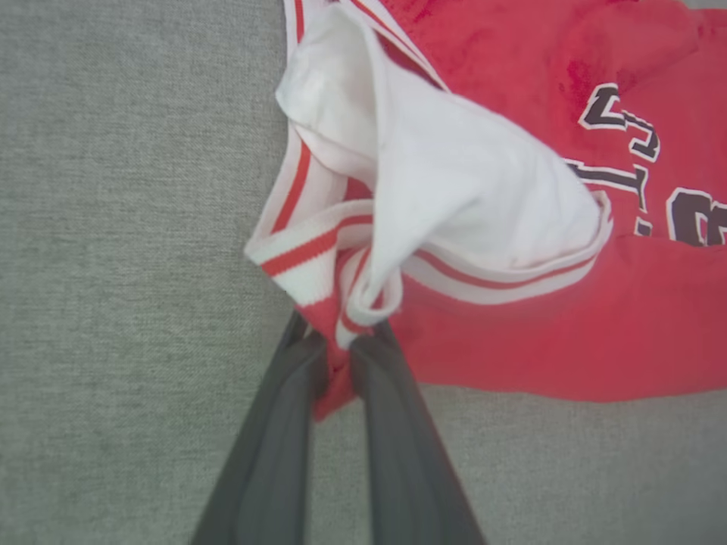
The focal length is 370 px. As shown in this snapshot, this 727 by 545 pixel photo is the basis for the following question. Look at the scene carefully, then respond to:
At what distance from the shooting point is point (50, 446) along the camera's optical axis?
4.53 inches

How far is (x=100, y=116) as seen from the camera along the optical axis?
0.425 feet

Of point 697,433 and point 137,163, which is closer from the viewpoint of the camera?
point 137,163

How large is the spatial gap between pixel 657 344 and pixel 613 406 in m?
0.037

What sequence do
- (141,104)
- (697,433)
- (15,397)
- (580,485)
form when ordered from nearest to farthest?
(15,397), (141,104), (580,485), (697,433)

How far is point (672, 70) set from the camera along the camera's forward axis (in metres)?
0.213

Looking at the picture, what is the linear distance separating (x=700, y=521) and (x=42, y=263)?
0.343 meters

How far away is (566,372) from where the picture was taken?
16.9 cm

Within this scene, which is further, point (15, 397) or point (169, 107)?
point (169, 107)

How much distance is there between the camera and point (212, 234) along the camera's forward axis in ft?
0.441

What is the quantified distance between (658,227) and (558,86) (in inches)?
3.52

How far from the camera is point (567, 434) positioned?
0.174 m

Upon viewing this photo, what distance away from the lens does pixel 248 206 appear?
0.457 ft

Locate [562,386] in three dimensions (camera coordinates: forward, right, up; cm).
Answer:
(17.0, 9.1, -5.2)

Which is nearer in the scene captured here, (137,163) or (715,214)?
(137,163)

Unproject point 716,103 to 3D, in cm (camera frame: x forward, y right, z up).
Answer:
(22.1, 22.1, 10.6)

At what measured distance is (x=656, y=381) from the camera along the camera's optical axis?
183mm

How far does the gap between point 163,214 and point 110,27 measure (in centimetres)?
8.0

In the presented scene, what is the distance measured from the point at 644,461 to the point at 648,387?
0.130ft

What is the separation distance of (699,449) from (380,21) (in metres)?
0.277

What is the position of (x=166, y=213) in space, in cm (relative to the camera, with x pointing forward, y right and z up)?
(13.1, -7.1, 2.2)

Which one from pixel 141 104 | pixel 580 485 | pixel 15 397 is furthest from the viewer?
pixel 580 485

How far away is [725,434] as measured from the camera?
209 millimetres
